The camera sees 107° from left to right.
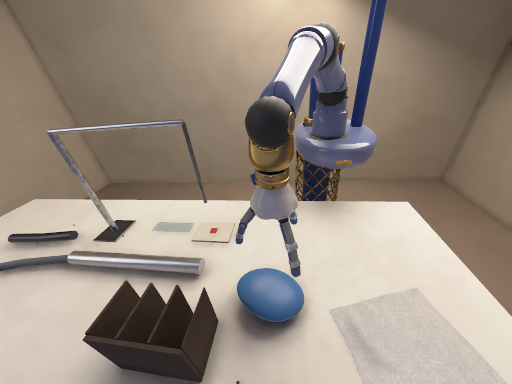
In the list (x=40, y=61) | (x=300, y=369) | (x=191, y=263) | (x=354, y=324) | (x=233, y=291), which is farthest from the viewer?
(x=40, y=61)

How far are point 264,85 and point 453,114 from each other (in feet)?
5.975

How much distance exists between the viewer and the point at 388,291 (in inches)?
18.66

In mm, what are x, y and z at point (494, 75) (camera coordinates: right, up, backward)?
(2021, 987, -1599)

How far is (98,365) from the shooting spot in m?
0.401

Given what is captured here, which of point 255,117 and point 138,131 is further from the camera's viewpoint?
point 138,131

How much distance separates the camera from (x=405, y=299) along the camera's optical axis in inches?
17.87

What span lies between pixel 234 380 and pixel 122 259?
46.2cm

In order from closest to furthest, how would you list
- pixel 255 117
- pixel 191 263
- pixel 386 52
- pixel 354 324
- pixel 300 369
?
pixel 255 117
pixel 300 369
pixel 354 324
pixel 191 263
pixel 386 52

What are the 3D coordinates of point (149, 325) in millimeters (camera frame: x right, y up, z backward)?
(-219, -274, -387)

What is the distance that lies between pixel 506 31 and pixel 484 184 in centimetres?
119.7

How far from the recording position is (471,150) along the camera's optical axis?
1.800 metres

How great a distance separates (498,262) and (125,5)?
11.629 feet

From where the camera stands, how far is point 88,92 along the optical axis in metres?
2.167

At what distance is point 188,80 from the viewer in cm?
195.3

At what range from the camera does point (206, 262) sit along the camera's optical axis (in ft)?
1.965

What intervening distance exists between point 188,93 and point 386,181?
2445 mm

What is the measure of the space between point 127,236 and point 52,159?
240.1 centimetres

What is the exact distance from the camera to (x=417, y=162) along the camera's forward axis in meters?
2.075

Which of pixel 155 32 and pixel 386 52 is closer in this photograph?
pixel 386 52

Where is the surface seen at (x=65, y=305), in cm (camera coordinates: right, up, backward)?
(-52.5, -31.3, -52.0)

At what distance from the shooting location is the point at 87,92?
2168mm

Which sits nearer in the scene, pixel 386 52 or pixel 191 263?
pixel 191 263
